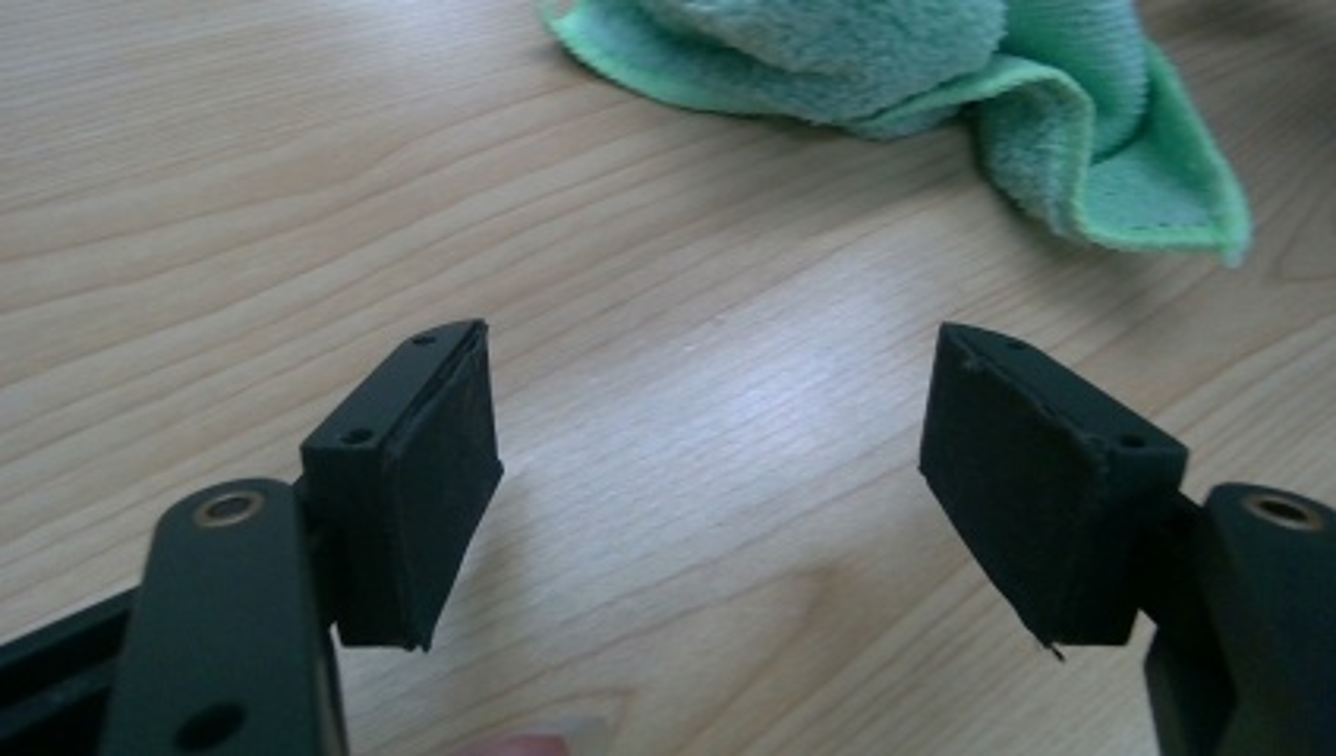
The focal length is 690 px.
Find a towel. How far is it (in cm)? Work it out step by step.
Position in the image: (871, 67)
Opposite edges: (578, 59), (1207, 135)
Span in pixels = √((1207 − 578)² + (135 − 59)²) = 634 px
Real span ≈ 14.9 cm
Distance = focal length × real span / span in pixels = 690 × 14.9 / 634 = 16.2 cm
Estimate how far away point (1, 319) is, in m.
0.128
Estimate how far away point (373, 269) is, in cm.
14.1
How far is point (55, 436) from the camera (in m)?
0.118
